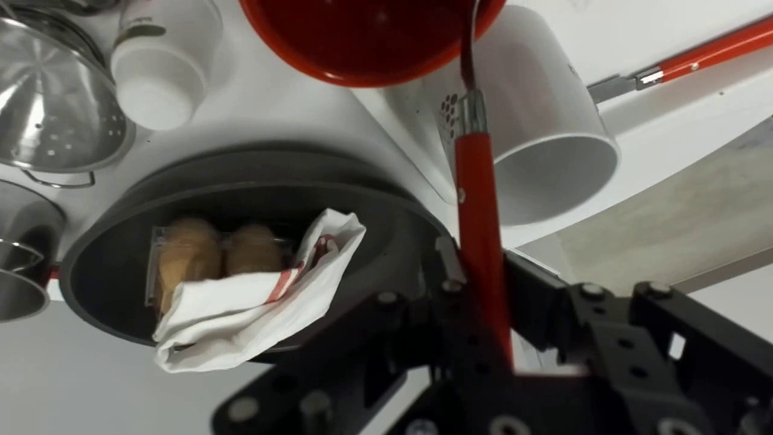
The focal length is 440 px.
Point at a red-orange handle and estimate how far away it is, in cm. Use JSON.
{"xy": [479, 213], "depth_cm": 15.0}
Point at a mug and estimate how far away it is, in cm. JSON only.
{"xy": [557, 151], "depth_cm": 25.5}
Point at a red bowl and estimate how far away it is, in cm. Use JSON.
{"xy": [358, 43], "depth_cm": 16.9}
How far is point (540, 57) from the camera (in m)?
0.227
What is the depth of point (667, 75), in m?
0.306
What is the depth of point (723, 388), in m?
0.100
